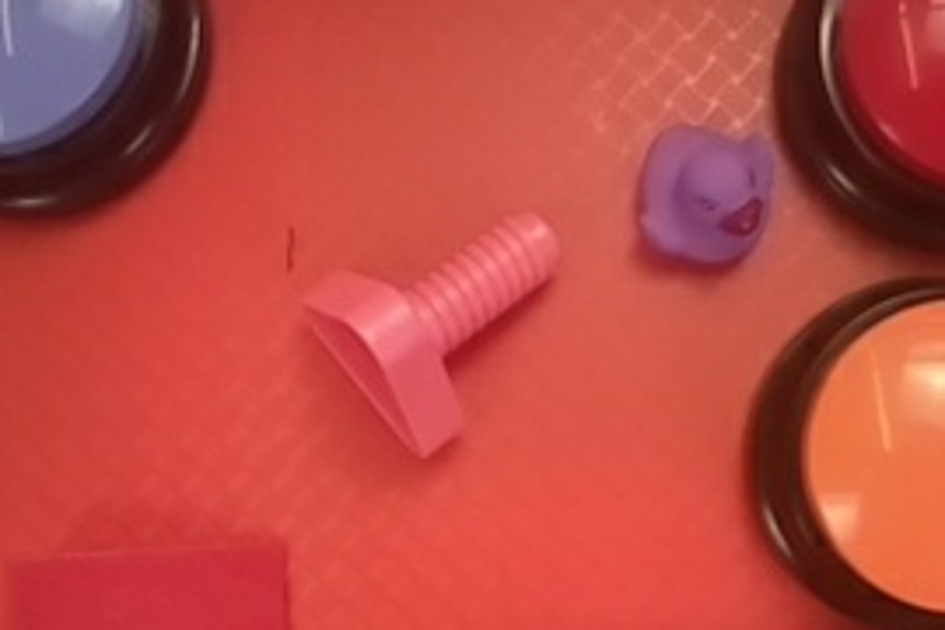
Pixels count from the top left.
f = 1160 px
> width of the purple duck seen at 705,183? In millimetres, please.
Close to 32 mm.
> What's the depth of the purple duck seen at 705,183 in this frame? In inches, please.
I'd estimate 11.1 in.
